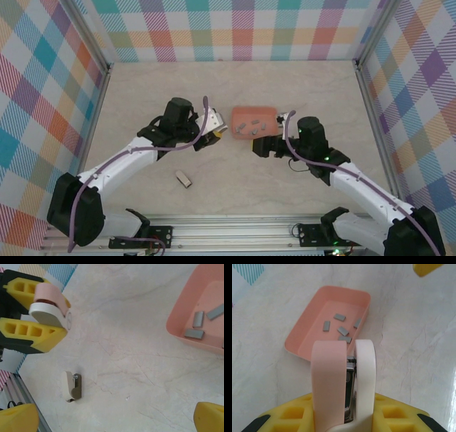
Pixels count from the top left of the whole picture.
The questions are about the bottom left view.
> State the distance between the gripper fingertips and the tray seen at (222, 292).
26.5 centimetres
